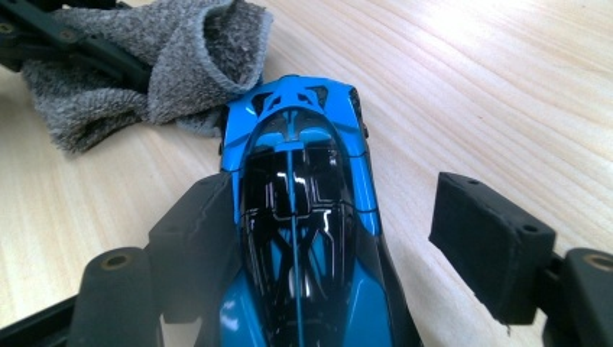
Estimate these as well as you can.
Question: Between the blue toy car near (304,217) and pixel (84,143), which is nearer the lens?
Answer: blue toy car near (304,217)

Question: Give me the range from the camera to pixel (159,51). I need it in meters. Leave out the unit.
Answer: 0.162

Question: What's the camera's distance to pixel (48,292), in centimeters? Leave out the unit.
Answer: 14.0

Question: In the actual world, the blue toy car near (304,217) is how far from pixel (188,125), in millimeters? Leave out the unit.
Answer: 102

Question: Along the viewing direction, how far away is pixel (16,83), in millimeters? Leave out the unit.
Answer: 224

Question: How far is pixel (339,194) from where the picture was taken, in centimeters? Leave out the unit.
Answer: 11.1

